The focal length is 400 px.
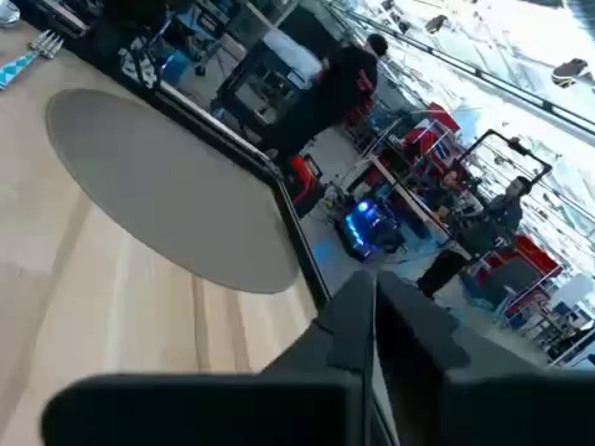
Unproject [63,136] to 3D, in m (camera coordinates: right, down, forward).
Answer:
(-0.236, -0.088, 0.427)

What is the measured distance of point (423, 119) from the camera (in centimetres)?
387.9

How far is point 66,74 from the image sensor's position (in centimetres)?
53.4

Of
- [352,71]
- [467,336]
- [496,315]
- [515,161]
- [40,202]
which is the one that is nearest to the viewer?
[467,336]

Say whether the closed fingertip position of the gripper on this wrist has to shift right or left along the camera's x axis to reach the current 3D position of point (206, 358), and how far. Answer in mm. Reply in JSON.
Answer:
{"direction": "left", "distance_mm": 92}

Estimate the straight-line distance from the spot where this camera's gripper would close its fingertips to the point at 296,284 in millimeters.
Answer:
451

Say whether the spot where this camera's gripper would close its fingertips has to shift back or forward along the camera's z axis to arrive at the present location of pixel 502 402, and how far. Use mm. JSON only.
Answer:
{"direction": "back", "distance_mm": 68}

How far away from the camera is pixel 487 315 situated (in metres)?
4.091

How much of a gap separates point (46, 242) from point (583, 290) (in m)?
4.839

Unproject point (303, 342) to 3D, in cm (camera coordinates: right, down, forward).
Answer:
(0.1, 2.0, 6.6)

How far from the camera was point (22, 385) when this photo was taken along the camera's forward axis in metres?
0.222

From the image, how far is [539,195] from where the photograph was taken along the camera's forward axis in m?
3.938

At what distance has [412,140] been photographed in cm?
382.3

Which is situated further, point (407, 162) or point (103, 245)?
point (407, 162)

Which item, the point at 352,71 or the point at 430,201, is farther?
the point at 430,201

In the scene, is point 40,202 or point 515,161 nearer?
point 40,202

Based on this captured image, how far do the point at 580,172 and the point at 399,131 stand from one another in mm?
1893

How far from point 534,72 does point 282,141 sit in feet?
8.710

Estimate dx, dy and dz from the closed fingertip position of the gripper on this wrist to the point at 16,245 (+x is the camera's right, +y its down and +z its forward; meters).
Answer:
(-0.209, -0.003, 0.180)

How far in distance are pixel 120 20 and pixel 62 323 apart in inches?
21.06

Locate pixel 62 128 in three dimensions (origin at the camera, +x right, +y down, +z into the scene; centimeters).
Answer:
(-24.3, -9.9, 43.7)

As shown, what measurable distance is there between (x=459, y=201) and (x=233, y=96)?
2133mm

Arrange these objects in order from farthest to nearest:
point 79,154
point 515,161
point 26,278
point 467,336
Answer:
point 515,161
point 79,154
point 26,278
point 467,336

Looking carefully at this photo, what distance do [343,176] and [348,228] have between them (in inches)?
21.98

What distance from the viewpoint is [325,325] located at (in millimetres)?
71

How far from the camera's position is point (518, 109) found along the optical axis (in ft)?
12.936

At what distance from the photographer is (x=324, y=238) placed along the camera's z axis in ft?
11.892
